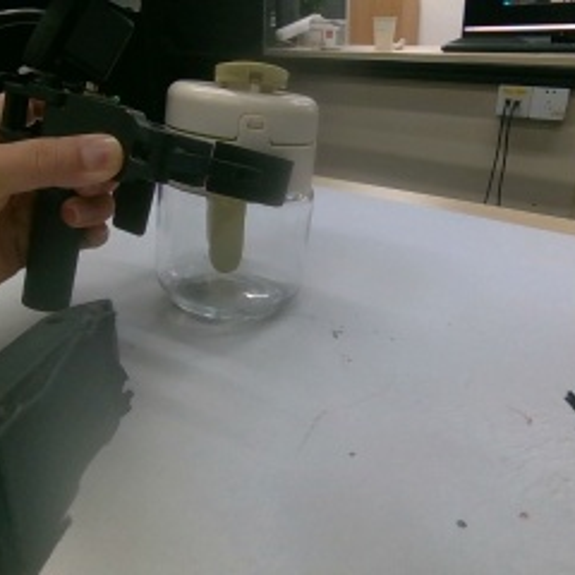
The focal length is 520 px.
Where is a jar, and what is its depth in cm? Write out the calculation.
Location: (231, 243)
Endpoints: (223, 320), (248, 63)
Size in the image = √((248 − 223)² + (320 − 63)²) = 258 px
True size ≈ 13.1 cm
Distance = focal length × true size / size in the image = 520 × 13.1 / 258 = 26.4 cm
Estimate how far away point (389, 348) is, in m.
0.27
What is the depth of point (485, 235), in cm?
40.2
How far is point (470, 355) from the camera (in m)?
0.26
